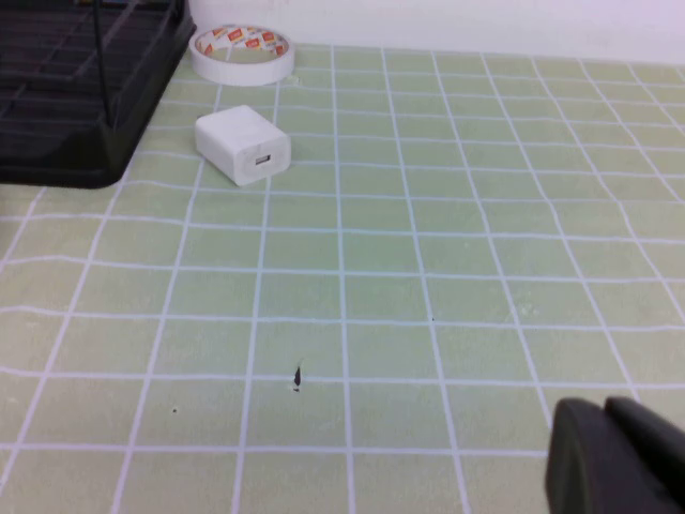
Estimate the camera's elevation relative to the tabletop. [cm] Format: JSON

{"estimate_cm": 25.5}

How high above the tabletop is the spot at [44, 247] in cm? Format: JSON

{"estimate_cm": 0.0}

